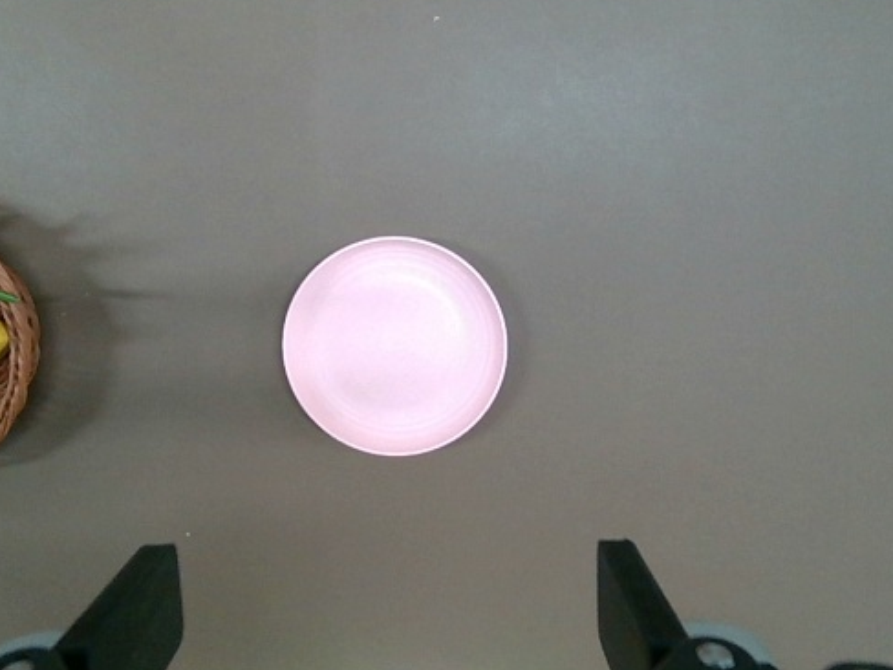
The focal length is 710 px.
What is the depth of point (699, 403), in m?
0.65
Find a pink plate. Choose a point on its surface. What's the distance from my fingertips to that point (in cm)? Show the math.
Where the fingertips would meet: at (389, 555), depth: about 16.4 cm
Pink plate: at (392, 341), depth: about 63.6 cm
Forward = object depth - fingertip depth = 63.6 - 16.4 = 47.2 cm
Right of the fingertips: about -2.8 cm
Down from the fingertips: about -2.1 cm
Distance = sqrt(forward^2 + right^2 + down^2) = sqrt(47.2^2 + (-2.8)^2 + (-2.1)^2) = 47.3 cm
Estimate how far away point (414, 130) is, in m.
0.62
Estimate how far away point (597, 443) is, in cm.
65.7
